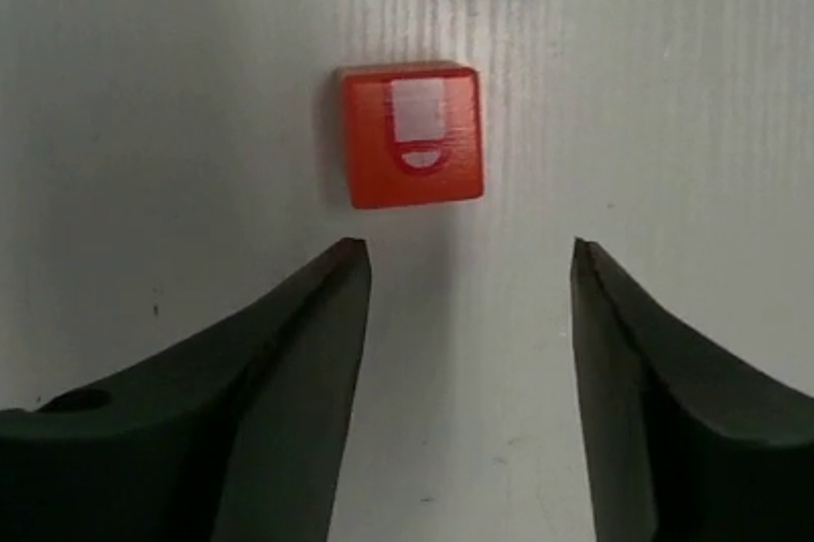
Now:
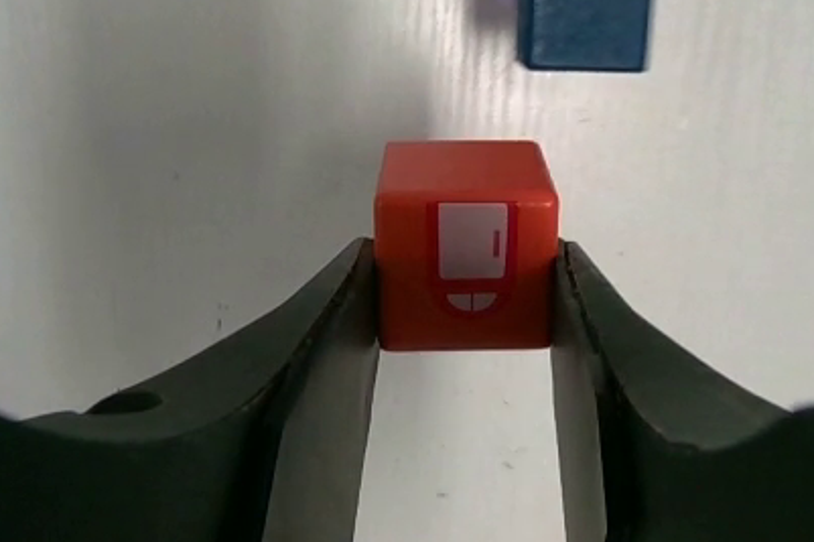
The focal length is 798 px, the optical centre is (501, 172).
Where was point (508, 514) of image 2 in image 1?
[504, 515]
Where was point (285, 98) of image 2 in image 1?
[220, 40]
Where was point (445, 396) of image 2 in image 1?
[424, 381]
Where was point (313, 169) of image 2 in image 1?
[257, 121]
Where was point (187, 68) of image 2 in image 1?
[105, 8]
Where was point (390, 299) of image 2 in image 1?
moved
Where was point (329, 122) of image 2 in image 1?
[273, 66]
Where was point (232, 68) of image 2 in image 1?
[157, 6]
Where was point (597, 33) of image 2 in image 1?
out of view
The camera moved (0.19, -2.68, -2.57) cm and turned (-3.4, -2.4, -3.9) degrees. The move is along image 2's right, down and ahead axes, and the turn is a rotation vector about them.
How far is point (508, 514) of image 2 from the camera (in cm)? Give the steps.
Match in image 1: (504, 515)
Lens distortion: small
With the camera's turn undone = (504, 515) rotated by (3.4, 2.4, 3.9) degrees = (516, 461)
Shift in y = 461 − 514 = -53 px
Pixels from centre = 461 − 172 = 289 px
Depth = (focal length × move down − pixels from centre × move ahead) ÷ shift = (798 × (-2.68) − 289 × (-2.57)) ÷ (-53) = (-2138.64 − (-742.73)) ÷ (-53) = -1395.91 ÷ (-53) = 26.3 cm
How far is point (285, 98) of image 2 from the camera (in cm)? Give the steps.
Match in image 1: (220, 40)
Lens distortion: small
With the camera's turn undone = (220, 40) rotated by (3.4, 2.4, 3.9) degrees = (265, -25)
Shift in y = -25 − 98 = -123 px
Pixels from centre = -25 − 172 = -197 px
Depth = (focal length × move down − pixels from centre × move ahead) ÷ shift = (798 × (-2.68) − (-197) × (-2.57)) ÷ (-123) = (-2138.64 − 506.29) ÷ (-123) = -2644.93 ÷ (-123) = 21.5 cm
